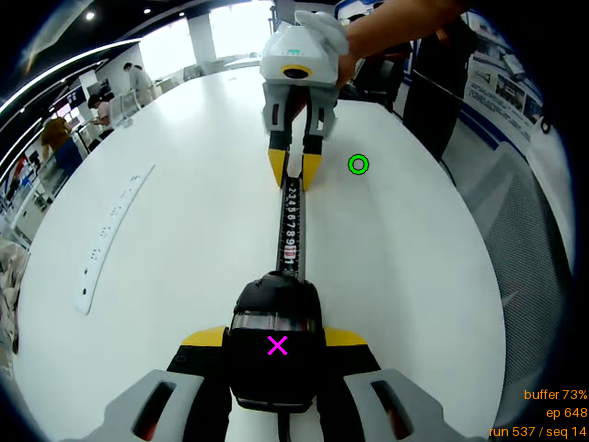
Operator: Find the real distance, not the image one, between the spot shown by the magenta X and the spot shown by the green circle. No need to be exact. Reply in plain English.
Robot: Around 11 inches, point to point.
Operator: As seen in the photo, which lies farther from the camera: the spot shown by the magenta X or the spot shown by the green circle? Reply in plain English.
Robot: Farther: the spot shown by the green circle
